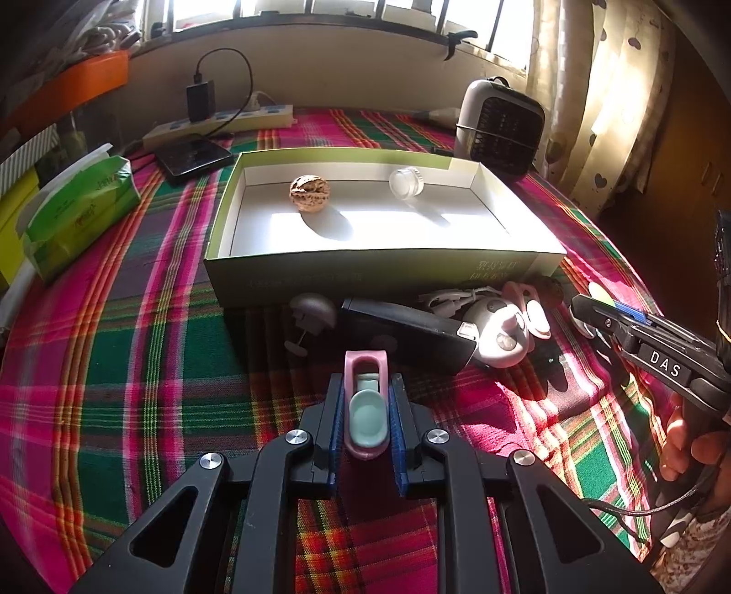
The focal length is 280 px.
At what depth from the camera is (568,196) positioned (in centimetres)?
71.3

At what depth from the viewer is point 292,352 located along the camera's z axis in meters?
0.137

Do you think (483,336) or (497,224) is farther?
(497,224)

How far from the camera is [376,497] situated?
0.327 feet

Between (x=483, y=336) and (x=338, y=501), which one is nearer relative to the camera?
(x=338, y=501)

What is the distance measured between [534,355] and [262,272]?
0.168m

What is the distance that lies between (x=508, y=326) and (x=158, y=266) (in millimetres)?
229

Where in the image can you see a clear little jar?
(405, 183)

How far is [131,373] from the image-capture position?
112mm

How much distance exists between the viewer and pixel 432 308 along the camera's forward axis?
6.16 inches

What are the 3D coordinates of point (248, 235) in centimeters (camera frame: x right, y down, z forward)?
(-8.2, -5.3, 18.2)

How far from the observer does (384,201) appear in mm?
231

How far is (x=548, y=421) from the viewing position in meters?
0.127

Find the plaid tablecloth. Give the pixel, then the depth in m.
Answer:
(137, 365), 0.115 m

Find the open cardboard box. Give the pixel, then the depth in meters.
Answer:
(366, 269), 0.143 meters

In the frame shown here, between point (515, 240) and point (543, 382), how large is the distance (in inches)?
5.56

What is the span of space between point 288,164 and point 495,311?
0.205m

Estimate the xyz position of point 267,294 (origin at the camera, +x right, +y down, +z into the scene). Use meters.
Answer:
(-0.051, -0.008, 0.141)

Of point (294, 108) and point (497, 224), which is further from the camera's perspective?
point (294, 108)

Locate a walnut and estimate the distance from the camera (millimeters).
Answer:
(309, 192), 190 millimeters

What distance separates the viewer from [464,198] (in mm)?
262
